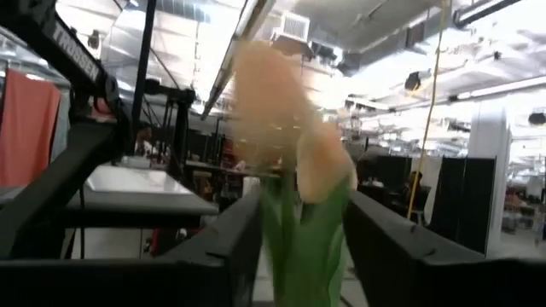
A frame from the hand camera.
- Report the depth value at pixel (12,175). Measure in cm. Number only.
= 302.3
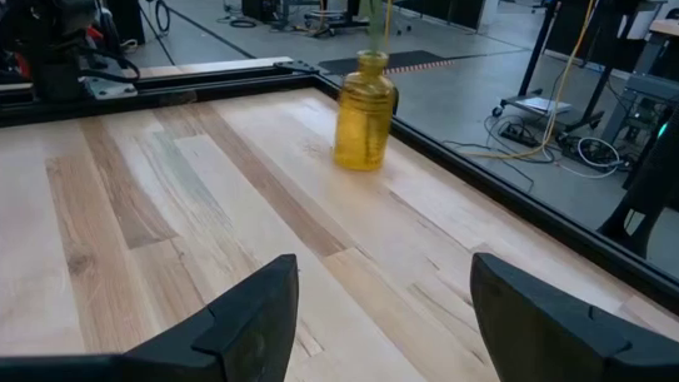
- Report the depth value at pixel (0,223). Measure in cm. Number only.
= 34.6
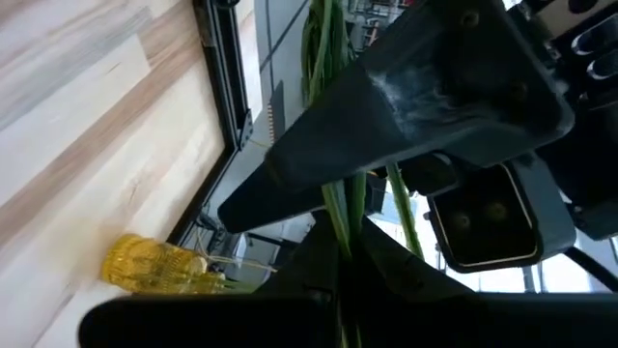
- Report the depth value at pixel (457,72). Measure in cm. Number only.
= 9.3
